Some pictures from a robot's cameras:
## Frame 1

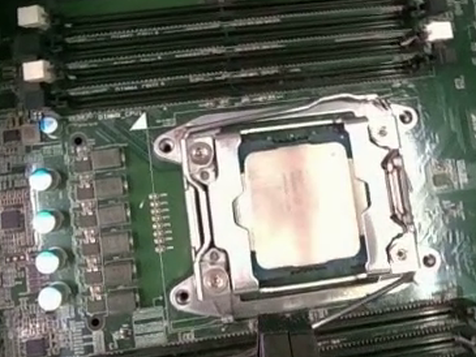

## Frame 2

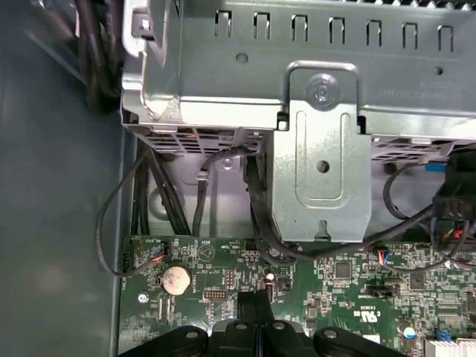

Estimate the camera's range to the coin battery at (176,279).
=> Roughly 20.8 centimeters from the viewpoint.
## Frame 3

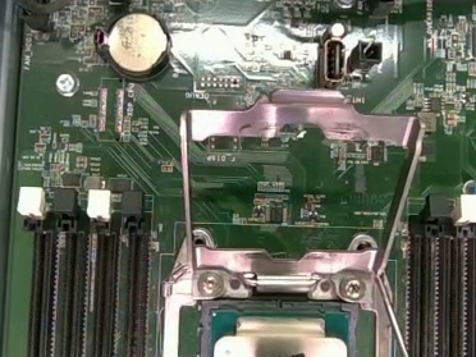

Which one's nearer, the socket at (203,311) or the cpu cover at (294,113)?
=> The cpu cover is closest.
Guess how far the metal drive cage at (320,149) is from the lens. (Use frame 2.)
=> 14.2 centimeters.
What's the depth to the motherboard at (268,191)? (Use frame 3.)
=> It's about 17.3 centimeters away.
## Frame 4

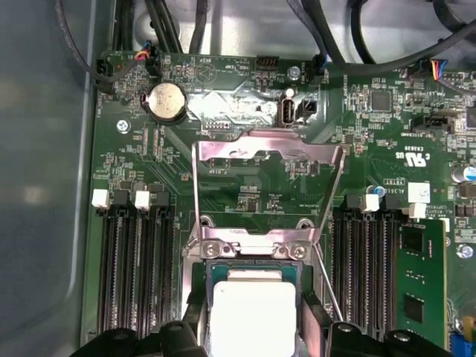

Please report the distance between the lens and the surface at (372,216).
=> Estimated at 16.0 centimeters.
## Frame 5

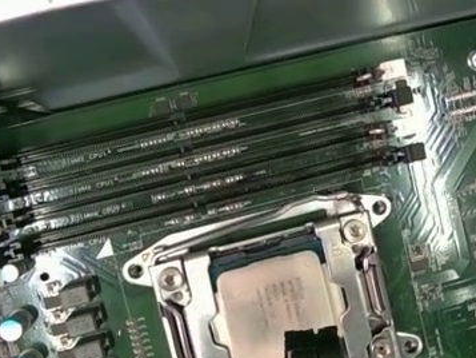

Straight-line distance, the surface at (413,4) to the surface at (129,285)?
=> The distance is about 13.8 centimeters.
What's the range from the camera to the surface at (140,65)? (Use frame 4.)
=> 16.6 centimeters or so.
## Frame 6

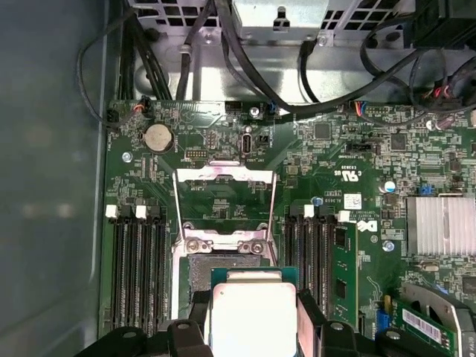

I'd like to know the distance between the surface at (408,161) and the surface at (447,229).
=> Somewhere around 5.6 centimeters.
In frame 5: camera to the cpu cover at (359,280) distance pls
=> The cpu cover at (359,280) sits about 19.6 centimeters away.
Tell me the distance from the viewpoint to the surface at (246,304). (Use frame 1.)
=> 19.4 centimeters from the camera.
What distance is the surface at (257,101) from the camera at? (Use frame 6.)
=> That's 22.5 centimeters.
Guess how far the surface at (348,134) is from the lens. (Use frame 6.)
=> About 22.3 centimeters from the camera.
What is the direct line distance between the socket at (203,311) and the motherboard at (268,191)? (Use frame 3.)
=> That's roughly 4.5 centimeters.
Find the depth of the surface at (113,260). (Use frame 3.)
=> 16.7 centimeters from the camera.
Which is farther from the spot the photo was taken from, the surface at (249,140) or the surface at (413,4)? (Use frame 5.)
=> the surface at (249,140)
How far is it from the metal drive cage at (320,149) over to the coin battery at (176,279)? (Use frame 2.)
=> ~13.6 centimeters
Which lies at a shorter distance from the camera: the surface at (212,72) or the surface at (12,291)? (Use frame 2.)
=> The surface at (12,291).
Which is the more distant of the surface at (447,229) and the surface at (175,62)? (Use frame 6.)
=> It's the surface at (175,62).
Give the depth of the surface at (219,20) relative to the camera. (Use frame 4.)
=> The depth is 18.6 centimeters.
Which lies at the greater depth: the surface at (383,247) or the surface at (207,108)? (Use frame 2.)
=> The surface at (383,247) sits farther back.
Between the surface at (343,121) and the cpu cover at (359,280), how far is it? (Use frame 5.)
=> My estimate is 5.9 centimeters.
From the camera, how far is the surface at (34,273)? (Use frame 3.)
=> 16.6 centimeters or so.
